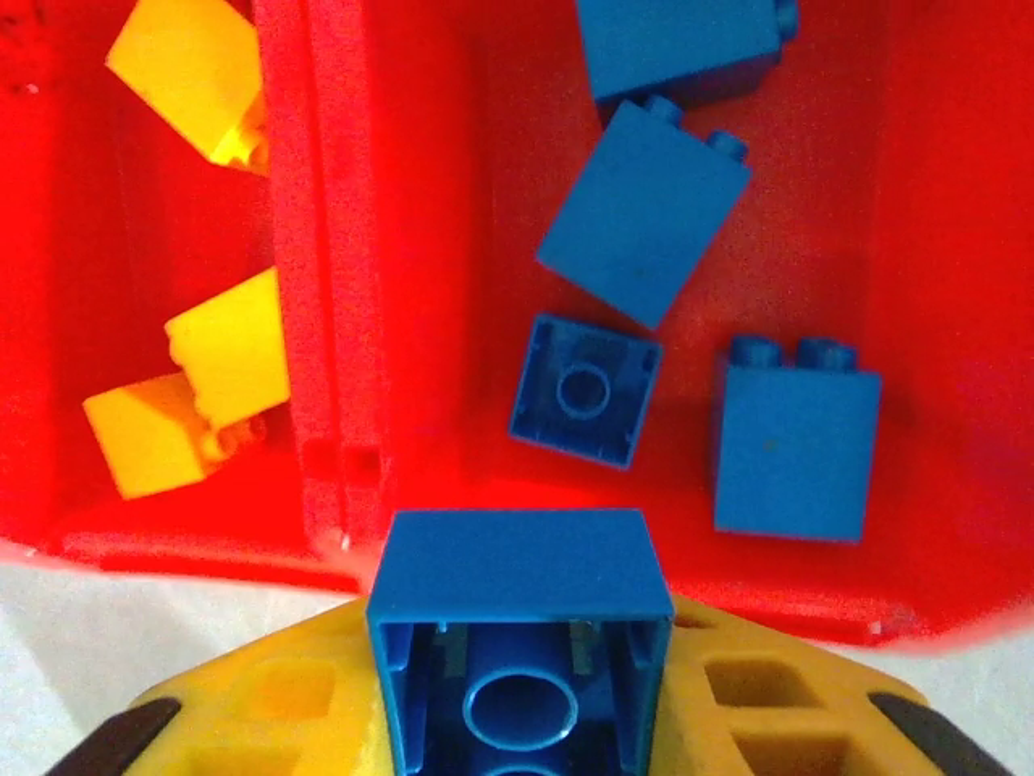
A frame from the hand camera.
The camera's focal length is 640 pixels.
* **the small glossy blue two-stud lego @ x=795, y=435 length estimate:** 45 mm
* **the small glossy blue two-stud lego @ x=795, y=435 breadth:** 32 mm
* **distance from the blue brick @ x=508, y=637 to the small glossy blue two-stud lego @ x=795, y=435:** 91 mm
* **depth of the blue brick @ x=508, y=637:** 74 mm
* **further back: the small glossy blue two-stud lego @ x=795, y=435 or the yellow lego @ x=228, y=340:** the yellow lego
